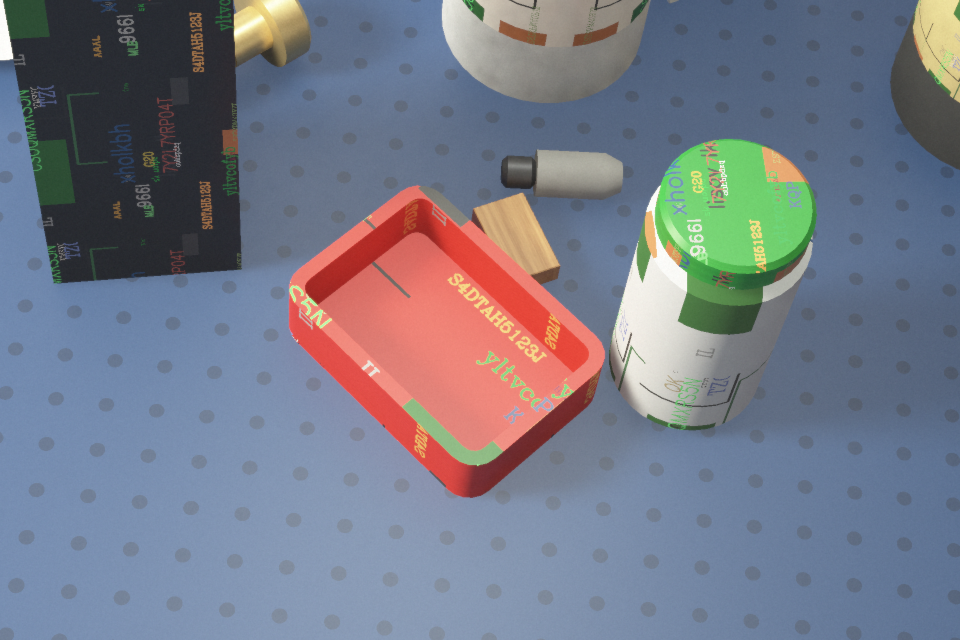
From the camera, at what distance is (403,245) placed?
885 mm

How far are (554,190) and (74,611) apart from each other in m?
0.258

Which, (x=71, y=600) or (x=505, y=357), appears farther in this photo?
(x=505, y=357)

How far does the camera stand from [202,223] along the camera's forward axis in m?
0.841

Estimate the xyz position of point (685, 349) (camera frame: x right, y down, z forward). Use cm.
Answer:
(7.5, 1.1, 79.7)

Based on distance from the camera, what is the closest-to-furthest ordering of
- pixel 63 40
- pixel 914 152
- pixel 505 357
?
pixel 63 40
pixel 505 357
pixel 914 152

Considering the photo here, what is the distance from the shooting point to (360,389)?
841 millimetres

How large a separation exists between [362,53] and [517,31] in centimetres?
8.0

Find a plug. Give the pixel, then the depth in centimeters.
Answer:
[564,174], 89.0 centimeters

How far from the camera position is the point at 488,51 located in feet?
2.987

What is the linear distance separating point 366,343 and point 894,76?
10.42 inches

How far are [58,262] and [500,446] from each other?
190 millimetres

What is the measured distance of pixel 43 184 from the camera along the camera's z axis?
803mm

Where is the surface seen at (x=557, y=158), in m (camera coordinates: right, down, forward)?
(0.032, -0.066, 0.892)

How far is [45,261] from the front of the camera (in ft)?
2.858

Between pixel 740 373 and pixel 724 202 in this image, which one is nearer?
pixel 724 202

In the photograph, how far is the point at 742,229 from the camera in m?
0.757

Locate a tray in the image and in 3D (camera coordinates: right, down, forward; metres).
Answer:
[444,340], at (-0.014, 0.008, 0.864)

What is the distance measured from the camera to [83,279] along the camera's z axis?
0.866m
